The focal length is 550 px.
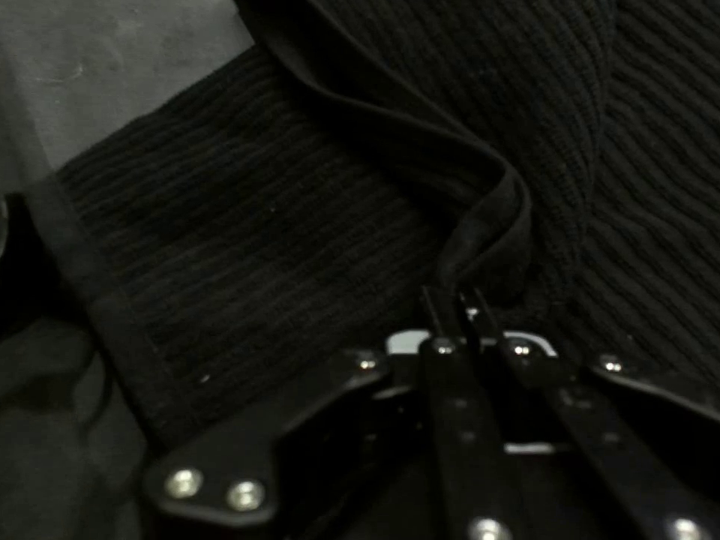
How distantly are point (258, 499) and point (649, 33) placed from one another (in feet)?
0.722

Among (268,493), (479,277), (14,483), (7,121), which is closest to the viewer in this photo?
(268,493)

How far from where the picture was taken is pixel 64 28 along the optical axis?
0.833 ft

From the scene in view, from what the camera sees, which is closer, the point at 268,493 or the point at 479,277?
the point at 268,493

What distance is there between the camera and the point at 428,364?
0.393 ft

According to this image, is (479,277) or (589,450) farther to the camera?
(479,277)

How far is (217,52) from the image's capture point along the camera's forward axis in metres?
0.241

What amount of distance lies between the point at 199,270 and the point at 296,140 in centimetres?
6.2

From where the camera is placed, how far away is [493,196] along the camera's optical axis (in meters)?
0.172

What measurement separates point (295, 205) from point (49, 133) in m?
0.123

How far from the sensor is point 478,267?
0.168 metres

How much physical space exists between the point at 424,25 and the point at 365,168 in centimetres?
5.7

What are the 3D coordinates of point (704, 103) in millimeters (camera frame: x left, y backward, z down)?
(-126, -203, -61)

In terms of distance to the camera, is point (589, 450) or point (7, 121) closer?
point (589, 450)

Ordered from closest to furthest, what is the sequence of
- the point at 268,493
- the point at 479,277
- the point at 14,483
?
the point at 268,493 → the point at 479,277 → the point at 14,483

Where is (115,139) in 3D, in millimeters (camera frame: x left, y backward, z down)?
(96, -216, -52)

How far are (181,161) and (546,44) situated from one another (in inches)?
5.41

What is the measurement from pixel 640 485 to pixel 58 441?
197mm

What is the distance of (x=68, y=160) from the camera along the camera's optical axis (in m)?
0.233

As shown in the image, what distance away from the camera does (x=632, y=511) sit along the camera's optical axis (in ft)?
0.243

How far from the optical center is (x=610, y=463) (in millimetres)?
84

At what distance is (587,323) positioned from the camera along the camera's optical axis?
7.18 inches

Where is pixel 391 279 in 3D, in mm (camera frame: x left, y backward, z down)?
(-11, -190, 3)
